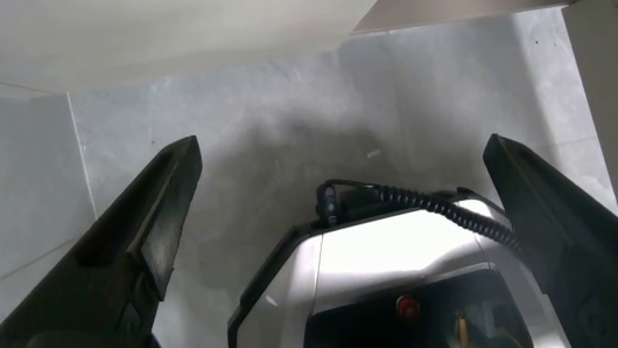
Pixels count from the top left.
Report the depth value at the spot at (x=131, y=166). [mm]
It's 622 millimetres away.
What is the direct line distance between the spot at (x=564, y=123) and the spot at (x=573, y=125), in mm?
Estimated: 19 millimetres.
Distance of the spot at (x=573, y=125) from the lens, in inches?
Somewhere near 27.8 inches.
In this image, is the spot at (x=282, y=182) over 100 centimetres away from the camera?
No.
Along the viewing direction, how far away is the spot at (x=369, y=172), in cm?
Around 67.1 centimetres.
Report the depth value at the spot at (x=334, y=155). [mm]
Roughly 656 millimetres.
